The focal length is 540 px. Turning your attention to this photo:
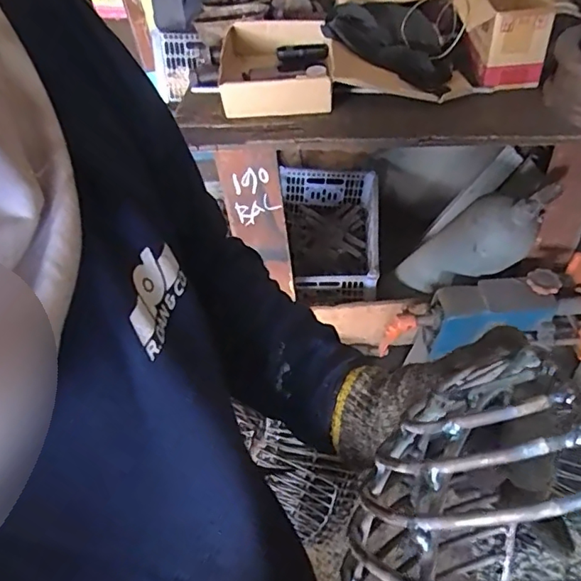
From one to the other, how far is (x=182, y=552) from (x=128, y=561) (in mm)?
32

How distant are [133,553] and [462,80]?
1028 millimetres

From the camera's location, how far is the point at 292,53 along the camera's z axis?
1.136 m

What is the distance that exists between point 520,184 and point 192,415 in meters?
1.160

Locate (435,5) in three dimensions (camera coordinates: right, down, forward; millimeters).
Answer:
(313, -618, 1163)

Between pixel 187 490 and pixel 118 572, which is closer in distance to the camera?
pixel 118 572

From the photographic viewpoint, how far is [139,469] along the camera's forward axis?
0.231 metres

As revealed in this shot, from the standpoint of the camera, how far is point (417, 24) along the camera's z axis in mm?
1063

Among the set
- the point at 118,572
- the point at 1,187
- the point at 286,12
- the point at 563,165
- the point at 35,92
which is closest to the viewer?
the point at 1,187

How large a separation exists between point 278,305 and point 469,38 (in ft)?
2.884

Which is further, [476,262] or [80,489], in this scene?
[476,262]

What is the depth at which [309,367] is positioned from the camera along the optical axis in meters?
0.379

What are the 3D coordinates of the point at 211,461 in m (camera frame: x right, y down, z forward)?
(-0.039, 0.084, 0.264)

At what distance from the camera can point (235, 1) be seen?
1.437m

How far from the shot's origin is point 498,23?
93.8 cm

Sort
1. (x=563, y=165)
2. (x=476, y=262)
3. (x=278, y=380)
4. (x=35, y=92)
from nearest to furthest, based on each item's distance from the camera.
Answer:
1. (x=35, y=92)
2. (x=278, y=380)
3. (x=563, y=165)
4. (x=476, y=262)

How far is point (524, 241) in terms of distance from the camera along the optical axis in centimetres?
108.3

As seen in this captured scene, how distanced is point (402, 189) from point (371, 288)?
55.1 cm

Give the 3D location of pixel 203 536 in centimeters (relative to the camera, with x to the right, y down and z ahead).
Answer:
(-4.2, 12.0, 26.2)

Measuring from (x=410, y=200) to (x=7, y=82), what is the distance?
171.7 centimetres

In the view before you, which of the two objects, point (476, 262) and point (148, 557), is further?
point (476, 262)

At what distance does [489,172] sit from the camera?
132.4cm

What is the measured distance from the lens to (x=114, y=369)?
0.727ft
